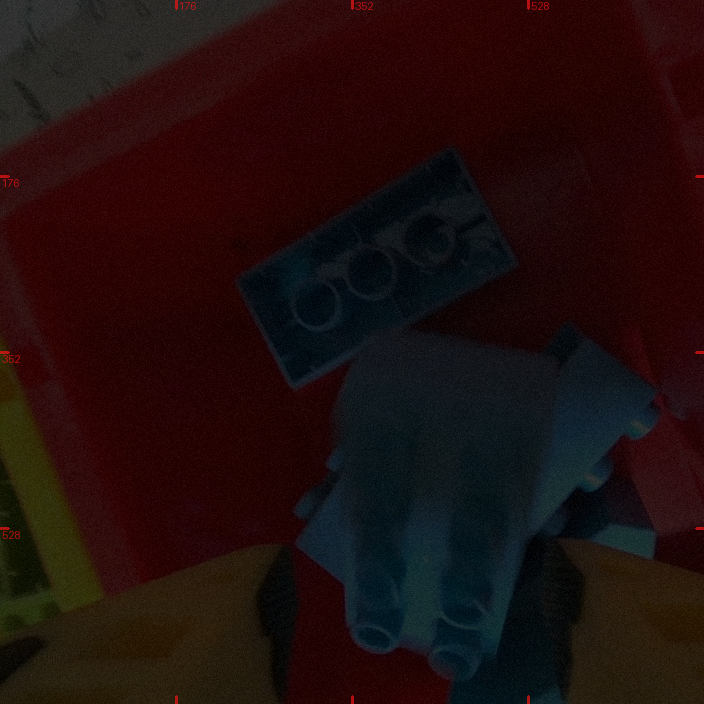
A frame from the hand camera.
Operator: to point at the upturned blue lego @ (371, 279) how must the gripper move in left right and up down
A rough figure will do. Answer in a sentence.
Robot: Go 1 centimeter to the left and 3 centimeters up.
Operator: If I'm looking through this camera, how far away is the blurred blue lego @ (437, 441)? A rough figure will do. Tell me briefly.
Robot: Maybe 10 centimeters.
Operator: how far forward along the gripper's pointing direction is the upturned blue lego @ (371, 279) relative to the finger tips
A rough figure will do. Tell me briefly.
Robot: 6 centimeters from the fingertips.
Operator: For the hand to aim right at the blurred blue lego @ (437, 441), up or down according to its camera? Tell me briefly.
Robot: Direction: up.
